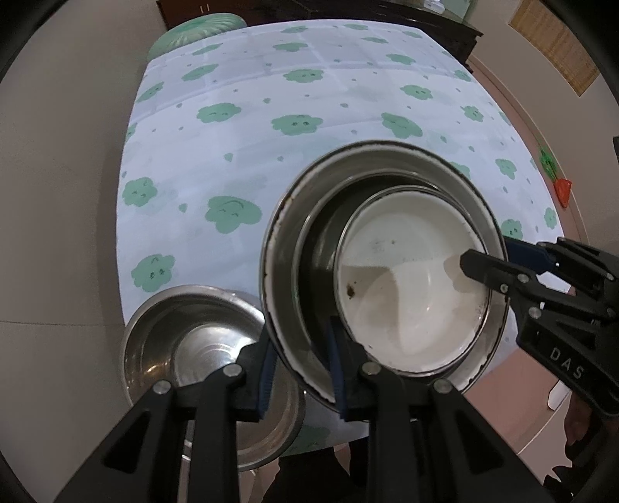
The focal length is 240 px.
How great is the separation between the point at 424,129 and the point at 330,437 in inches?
16.91

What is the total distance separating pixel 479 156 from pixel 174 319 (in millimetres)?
481

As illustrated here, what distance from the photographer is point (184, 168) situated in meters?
0.264

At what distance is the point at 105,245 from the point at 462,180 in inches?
27.83

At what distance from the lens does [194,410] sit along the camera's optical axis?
6.6cm

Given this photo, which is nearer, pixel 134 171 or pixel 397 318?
pixel 397 318

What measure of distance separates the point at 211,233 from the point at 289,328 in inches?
7.16

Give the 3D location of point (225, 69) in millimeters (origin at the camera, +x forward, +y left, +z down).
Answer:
(303, 140, -354)

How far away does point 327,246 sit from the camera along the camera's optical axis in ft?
0.398

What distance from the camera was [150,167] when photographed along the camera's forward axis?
0.264 m

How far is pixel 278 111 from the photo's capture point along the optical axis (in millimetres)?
281

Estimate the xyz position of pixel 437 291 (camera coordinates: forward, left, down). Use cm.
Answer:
(14.9, -9.6, 1.9)

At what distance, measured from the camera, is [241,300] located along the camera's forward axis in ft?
0.589

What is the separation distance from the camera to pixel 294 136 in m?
0.273

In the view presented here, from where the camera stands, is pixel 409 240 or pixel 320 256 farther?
pixel 409 240

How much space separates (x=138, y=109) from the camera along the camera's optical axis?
290 mm

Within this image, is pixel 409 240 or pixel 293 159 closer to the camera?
pixel 409 240

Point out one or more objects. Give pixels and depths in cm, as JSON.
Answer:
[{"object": "separate steel bowl", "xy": [192, 333], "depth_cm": 22.0}, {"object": "white enamel bowl", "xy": [409, 293], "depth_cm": 15.6}]
